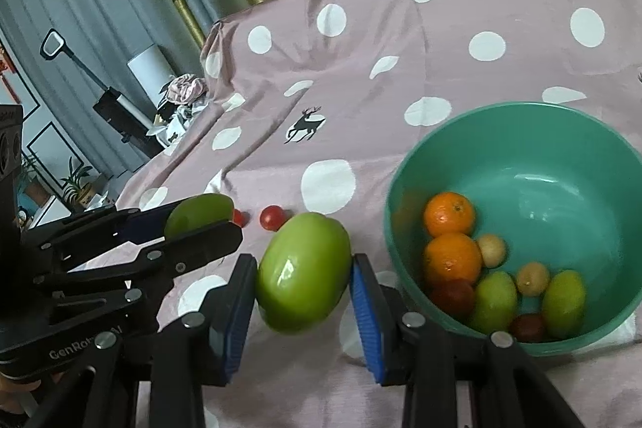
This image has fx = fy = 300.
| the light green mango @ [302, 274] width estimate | 33 millimeters. |
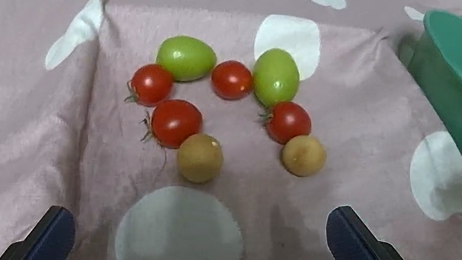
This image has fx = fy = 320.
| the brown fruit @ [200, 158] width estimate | 26 millimeters. |
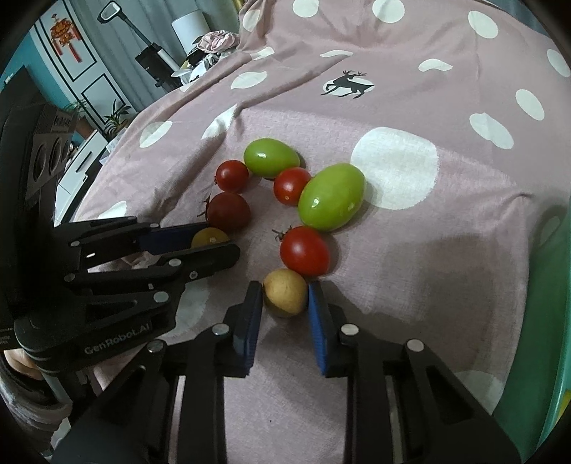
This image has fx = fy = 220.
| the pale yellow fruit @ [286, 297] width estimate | 22 millimeters. |
